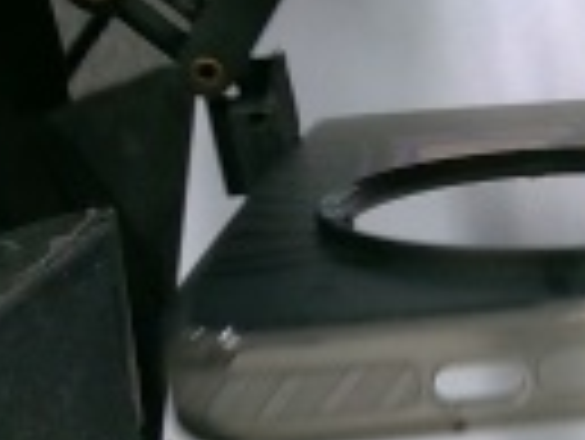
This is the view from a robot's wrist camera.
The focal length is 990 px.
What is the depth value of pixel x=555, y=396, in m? 0.076 m
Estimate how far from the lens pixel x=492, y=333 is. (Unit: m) 0.075 m
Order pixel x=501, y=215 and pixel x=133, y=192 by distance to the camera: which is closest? Pixel x=501, y=215
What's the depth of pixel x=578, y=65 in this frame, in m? 0.289 m
